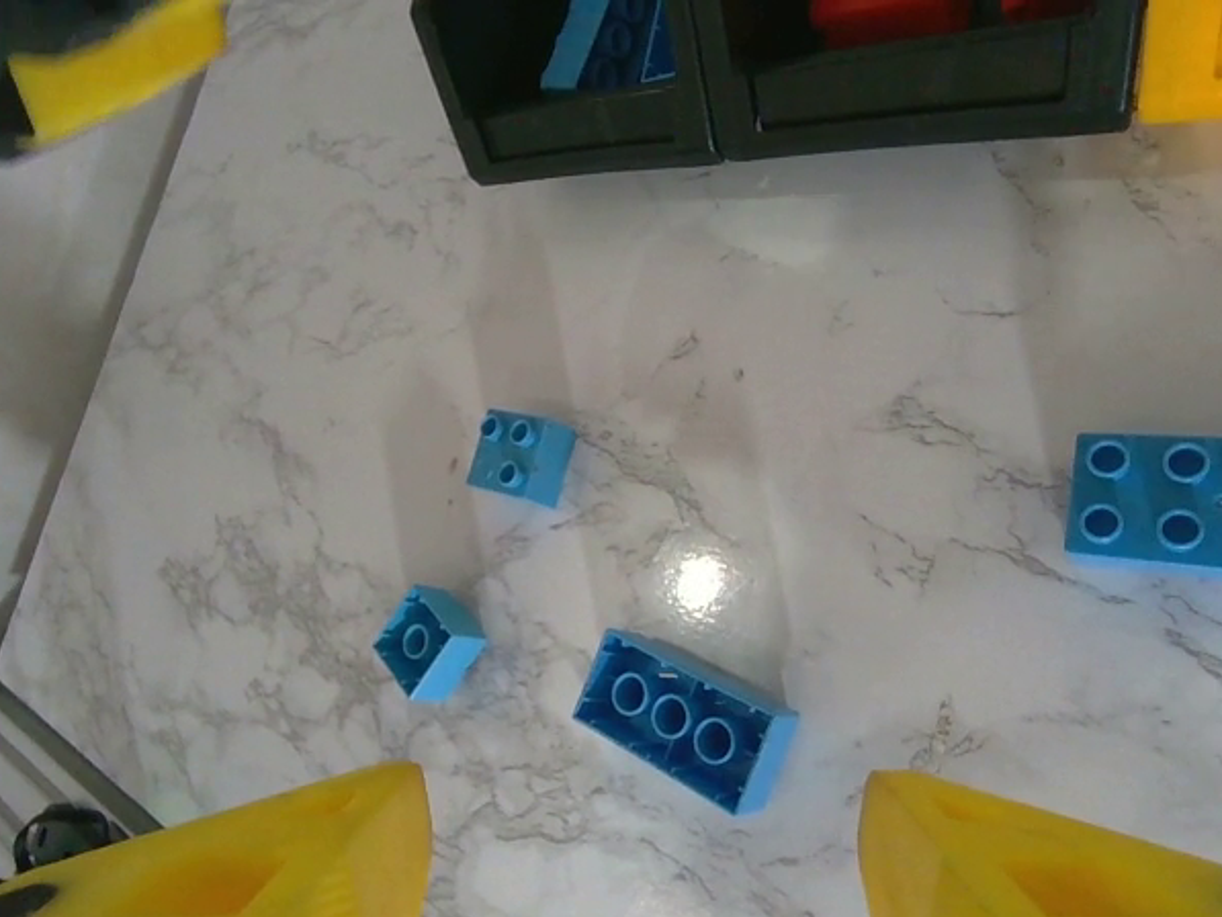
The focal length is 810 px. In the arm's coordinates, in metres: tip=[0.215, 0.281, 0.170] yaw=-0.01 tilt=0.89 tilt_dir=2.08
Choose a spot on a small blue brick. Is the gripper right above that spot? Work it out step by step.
Small blue brick: pixel (428, 643)
Where the gripper would land: (948, 777)
Gap right in the image ≈ -0.176 m
Gap up in the image ≈ 0.045 m
Image right, in the arm's axes = (cos(yaw), sin(yaw)) = (cos(-0.01), sin(-0.01)) = (1.000, -0.010)
Image up, in the arm's axes = (-sin(yaw), cos(yaw)) = (0.010, 1.000)
Move = gap right × image right + gap up × image up = -0.176 × (1.000, -0.010) + 0.045 × (0.010, 1.000) = (-0.176, 0.047) m
Target = tip + move = (0.215, 0.281) + (-0.176, 0.047) = (0.039, 0.328) m
Length of the move = √((-0.176)² + 0.047²) = 0.182 m
Lined up (within 0.02 m)? 0.182 ≥ 0.02, so no
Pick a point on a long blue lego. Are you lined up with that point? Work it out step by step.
Long blue lego: pixel (1198, 502)
Where the gripper would land: (948, 777)
Gap right in the image ≈ 0.067 m
Gap up in the image ≈ 0.062 m
Image right, in the arm's axes = (cos(yaw), sin(yaw)) = (cos(-0.01), sin(-0.01)) = (1.000, -0.010)
Image up, in the arm's axes = (-sin(yaw), cos(yaw)) = (0.010, 1.000)
Move = gap right × image right + gap up × image up = 0.067 × (1.000, -0.010) + 0.062 × (0.010, 1.000) = (0.068, 0.061) m
Target = tip + move = (0.215, 0.281) + (0.068, 0.061) = (0.283, 0.342) m
Length of the move = √(0.068² + 0.061²) = 0.091 m
Lined up (within 0.02 m)? 0.091 ≥ 0.02, so no
